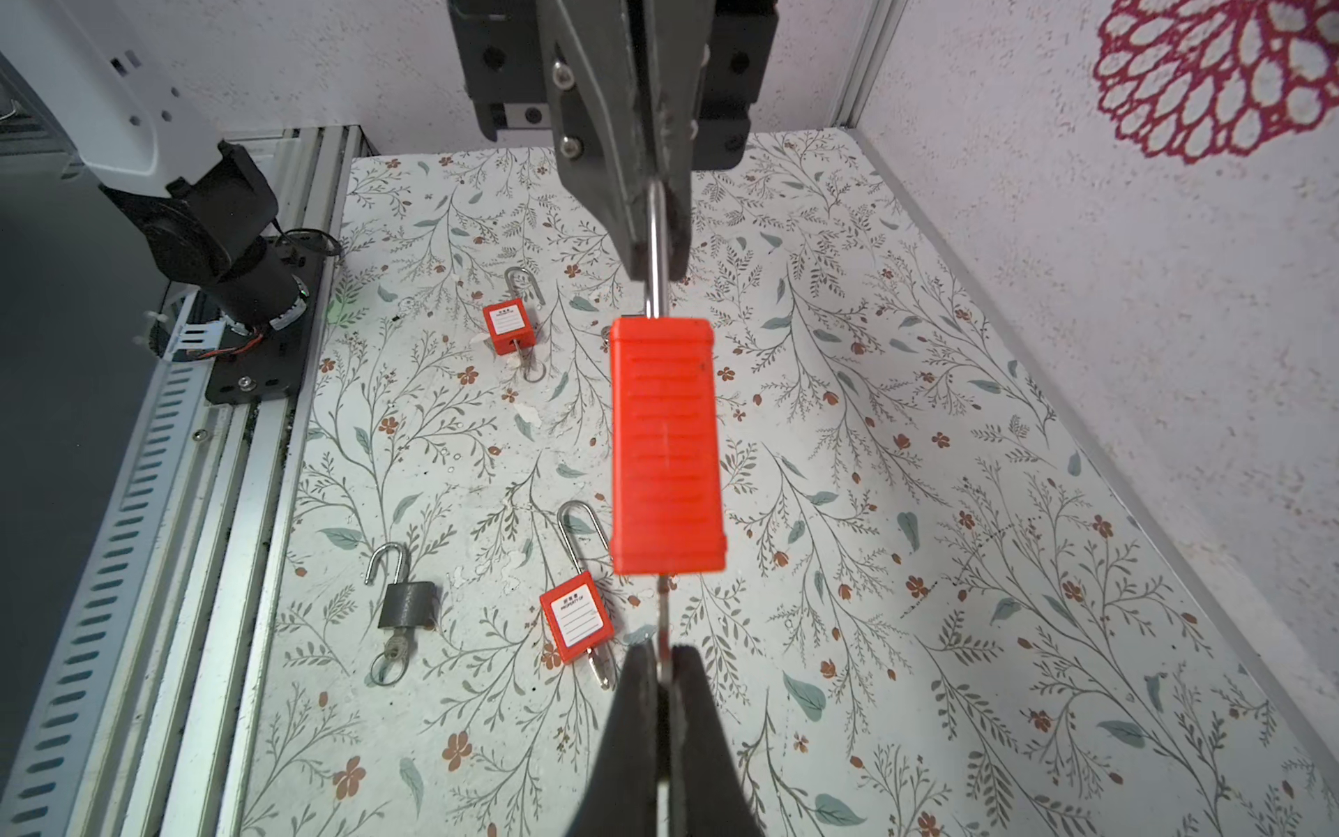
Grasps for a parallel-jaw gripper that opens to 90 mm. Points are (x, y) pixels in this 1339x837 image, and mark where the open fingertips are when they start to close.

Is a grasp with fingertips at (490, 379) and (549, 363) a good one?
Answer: No

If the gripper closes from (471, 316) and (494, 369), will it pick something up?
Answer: No

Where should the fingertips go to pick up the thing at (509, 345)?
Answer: [[483, 345], [541, 325]]

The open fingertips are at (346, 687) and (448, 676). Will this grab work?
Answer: No

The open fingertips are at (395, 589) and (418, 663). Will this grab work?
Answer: No

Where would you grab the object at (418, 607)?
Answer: [[366, 627], [445, 624]]

